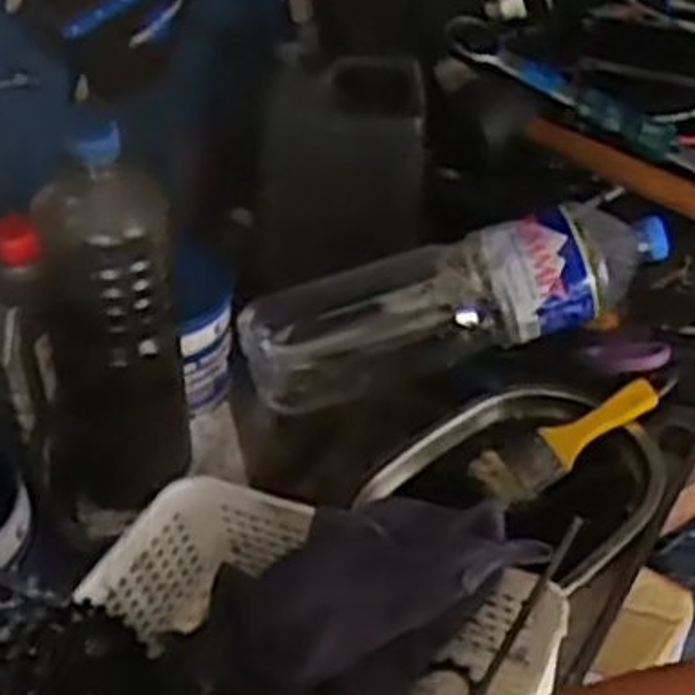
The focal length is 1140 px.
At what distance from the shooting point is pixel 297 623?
0.587 meters

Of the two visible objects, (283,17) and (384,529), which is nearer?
(384,529)

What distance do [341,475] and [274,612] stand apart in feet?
0.785

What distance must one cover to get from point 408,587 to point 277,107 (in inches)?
16.45

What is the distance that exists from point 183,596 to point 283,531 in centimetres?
8.6

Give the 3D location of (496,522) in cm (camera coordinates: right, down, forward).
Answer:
(8.0, 9.4, 61.4)

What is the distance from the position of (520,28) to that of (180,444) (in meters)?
0.556

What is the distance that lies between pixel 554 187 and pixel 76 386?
16.85 inches

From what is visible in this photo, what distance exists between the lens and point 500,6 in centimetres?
106.1

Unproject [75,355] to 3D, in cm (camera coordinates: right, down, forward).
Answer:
(-16.1, 0.4, 70.2)

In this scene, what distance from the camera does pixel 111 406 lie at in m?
0.718

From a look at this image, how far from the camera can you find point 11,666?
57.9 cm

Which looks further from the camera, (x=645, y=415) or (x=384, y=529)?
(x=645, y=415)

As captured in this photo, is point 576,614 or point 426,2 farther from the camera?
point 426,2

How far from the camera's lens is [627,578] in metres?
0.694

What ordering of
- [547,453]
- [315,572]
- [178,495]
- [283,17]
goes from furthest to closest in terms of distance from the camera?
1. [283,17]
2. [547,453]
3. [178,495]
4. [315,572]

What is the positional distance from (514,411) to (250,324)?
0.652 feet

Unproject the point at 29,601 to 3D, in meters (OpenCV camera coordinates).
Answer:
(-0.157, 0.127, 0.595)

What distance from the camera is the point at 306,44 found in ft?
2.808

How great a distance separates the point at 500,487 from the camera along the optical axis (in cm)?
74.8

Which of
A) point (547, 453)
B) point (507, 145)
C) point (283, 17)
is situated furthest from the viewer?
point (507, 145)

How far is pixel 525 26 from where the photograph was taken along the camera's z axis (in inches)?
41.99

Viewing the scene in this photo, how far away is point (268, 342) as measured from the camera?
0.817 metres
